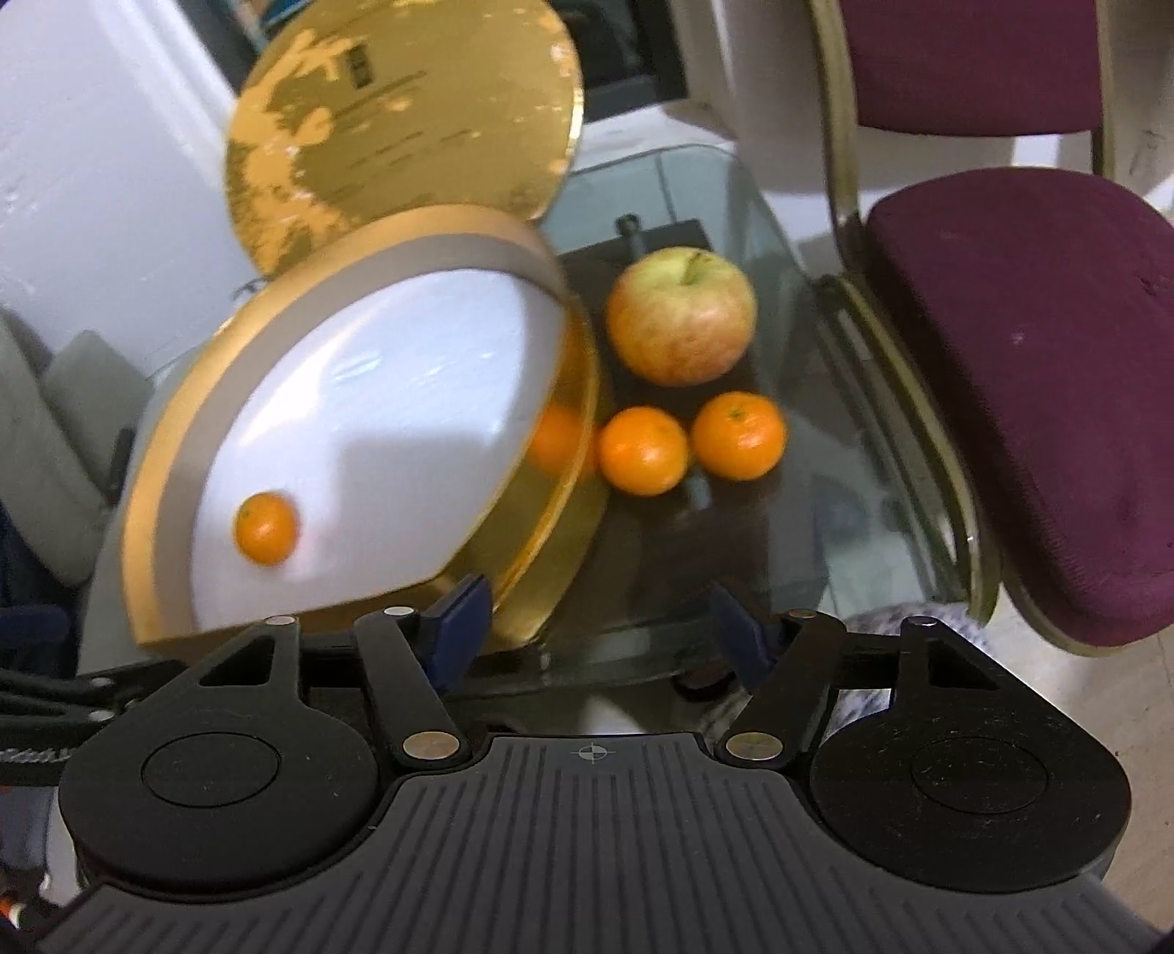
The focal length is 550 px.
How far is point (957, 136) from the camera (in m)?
0.34
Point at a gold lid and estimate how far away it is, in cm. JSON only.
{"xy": [373, 111], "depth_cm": 38.3}
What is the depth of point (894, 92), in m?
0.32
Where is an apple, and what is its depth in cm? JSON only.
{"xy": [682, 310], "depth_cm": 26.0}
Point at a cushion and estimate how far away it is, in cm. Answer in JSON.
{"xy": [1025, 289], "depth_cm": 27.7}
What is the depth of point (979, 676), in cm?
6.5
